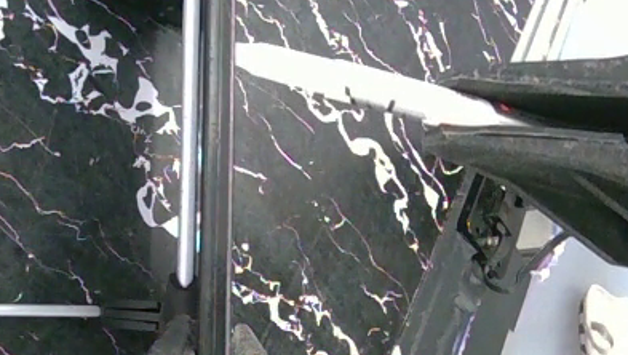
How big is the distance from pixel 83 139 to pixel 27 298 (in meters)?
0.078

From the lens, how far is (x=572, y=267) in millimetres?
714

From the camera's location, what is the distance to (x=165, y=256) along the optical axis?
1.097ft

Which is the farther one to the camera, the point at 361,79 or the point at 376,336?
the point at 376,336

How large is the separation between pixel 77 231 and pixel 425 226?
288 millimetres

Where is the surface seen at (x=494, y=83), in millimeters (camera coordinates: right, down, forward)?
(47, -24, 195)

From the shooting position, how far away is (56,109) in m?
0.302

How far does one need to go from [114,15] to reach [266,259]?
0.153 metres

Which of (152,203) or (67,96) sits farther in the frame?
(152,203)

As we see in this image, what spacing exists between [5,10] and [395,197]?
29.1 cm

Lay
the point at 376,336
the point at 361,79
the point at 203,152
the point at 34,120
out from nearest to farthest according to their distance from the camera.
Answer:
the point at 203,152, the point at 361,79, the point at 34,120, the point at 376,336

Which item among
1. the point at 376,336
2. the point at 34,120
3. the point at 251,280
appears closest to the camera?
the point at 34,120

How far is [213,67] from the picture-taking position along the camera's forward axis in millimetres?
121

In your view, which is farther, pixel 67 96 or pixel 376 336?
pixel 376 336

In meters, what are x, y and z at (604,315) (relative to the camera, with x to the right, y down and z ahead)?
(0.301, 0.146, 0.753)

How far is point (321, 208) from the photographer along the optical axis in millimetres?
432

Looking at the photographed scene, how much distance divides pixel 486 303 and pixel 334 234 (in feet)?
0.630

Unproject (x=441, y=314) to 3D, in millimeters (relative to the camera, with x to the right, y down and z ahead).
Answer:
(93, 101, 518)

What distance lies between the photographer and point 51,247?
0.289 m

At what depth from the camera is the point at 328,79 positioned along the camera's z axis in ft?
0.598

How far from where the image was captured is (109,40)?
0.330 meters

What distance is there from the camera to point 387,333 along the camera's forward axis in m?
0.465

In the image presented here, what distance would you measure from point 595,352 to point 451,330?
27.6 cm
